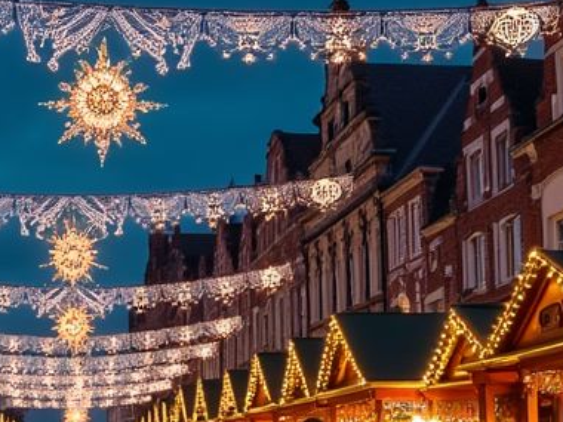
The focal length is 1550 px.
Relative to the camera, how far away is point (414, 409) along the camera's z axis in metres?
24.5

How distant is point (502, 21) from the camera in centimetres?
1972

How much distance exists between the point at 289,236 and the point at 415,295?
19179mm

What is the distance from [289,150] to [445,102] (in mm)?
13213

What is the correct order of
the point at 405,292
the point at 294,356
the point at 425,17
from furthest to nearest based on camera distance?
the point at 405,292 > the point at 294,356 > the point at 425,17

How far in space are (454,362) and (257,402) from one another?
47.7ft

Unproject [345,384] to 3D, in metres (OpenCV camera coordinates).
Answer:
(1.06, 2.89, 26.06)

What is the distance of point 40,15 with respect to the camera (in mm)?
18238

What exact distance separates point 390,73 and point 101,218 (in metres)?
24.6

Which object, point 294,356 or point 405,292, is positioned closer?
point 294,356

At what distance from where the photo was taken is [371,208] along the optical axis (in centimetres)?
4899

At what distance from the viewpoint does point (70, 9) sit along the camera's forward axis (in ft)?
60.2

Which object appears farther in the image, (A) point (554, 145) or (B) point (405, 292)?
(B) point (405, 292)

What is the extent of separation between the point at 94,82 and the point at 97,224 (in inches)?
454

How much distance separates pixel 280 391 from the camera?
32.7m

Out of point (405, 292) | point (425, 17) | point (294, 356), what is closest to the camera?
point (425, 17)

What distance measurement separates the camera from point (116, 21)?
1873cm

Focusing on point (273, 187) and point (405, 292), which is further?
point (405, 292)

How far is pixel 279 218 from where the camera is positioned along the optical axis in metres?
65.9

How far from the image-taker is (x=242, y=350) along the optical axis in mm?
76691

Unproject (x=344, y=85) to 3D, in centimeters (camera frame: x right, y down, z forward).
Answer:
(199, -406, 5075)

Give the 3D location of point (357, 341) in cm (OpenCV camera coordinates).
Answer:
(120, 207, 2488)

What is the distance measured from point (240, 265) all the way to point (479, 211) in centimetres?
4120
